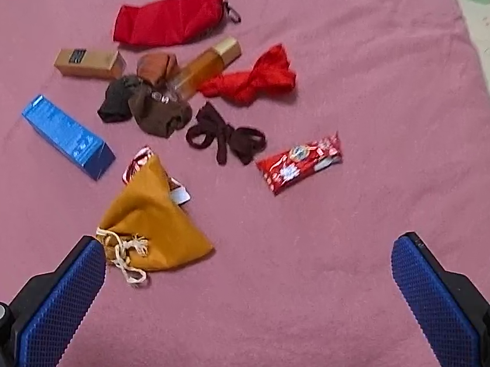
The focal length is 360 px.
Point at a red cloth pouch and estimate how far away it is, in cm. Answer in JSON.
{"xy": [177, 20], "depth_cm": 54.3}
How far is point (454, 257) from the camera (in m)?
0.360
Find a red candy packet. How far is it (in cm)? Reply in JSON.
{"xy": [294, 164], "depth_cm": 42.1}
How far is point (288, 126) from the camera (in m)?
0.464
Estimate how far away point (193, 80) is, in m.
0.494
